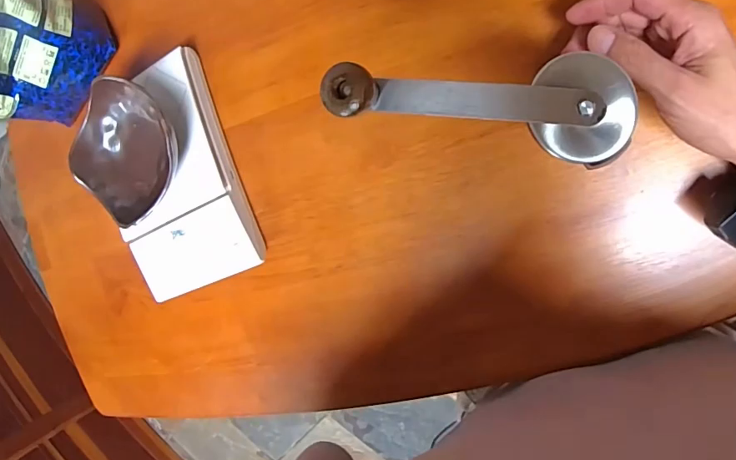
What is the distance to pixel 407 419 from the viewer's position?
4.141ft

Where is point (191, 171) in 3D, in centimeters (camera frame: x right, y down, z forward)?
(-14.1, -4.1, 38.8)

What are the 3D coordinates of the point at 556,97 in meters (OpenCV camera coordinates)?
(0.083, -0.059, 0.212)

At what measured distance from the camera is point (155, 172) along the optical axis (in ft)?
1.269

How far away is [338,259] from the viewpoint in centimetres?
39.1

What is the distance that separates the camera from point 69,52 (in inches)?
14.95

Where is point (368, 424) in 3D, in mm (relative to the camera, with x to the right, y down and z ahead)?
(-18, 511, 1288)

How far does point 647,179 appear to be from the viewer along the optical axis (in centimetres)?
30.9

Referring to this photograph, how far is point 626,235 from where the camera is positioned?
32.0cm

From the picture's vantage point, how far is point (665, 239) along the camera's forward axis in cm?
31.1

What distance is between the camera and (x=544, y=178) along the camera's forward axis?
330 millimetres

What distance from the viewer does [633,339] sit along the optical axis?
33.3cm
